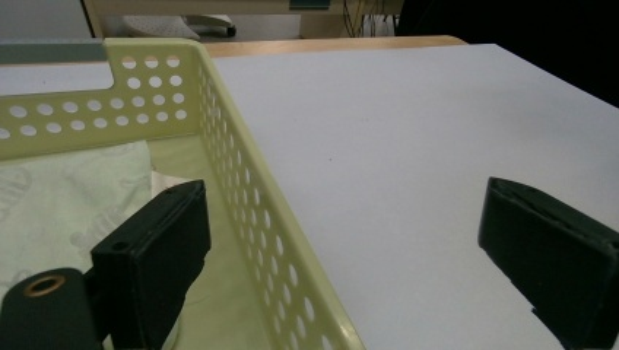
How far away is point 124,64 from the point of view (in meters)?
0.233

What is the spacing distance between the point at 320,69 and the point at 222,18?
5.649 feet

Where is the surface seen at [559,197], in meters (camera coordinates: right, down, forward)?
(0.239, 0.021, 0.300)

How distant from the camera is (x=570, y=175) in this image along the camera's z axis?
0.330 metres

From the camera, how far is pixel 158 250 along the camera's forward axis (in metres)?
0.066

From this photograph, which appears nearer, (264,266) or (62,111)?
(264,266)

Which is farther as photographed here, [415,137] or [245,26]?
[245,26]

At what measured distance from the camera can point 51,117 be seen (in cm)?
23.0

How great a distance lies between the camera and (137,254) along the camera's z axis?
0.060 m

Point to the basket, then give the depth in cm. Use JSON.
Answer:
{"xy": [241, 203], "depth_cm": 18.7}

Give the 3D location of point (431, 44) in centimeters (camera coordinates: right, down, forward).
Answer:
(24.0, -25.9, 62.4)

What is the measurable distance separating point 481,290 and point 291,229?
162 mm

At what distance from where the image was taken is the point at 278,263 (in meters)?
0.144

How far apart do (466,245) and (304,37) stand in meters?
2.046

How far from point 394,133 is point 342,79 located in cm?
11.9

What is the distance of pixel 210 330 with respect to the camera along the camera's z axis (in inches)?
6.71

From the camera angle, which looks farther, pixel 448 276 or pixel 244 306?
pixel 448 276

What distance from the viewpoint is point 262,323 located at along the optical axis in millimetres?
177
